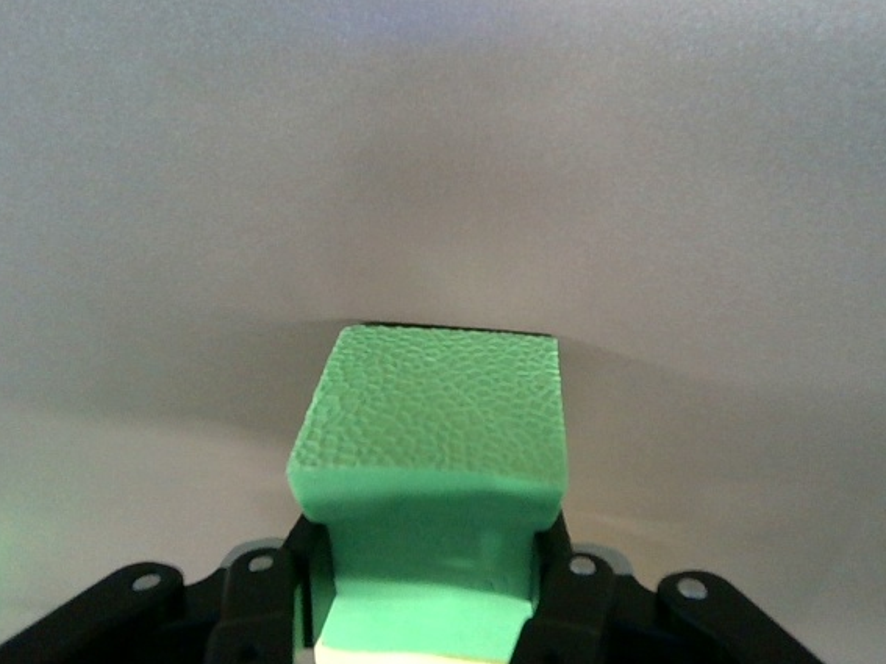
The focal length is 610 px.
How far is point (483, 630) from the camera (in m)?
0.145
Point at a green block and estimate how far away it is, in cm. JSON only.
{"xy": [430, 456], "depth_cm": 13.0}
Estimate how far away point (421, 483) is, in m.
0.127
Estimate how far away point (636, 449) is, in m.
0.192
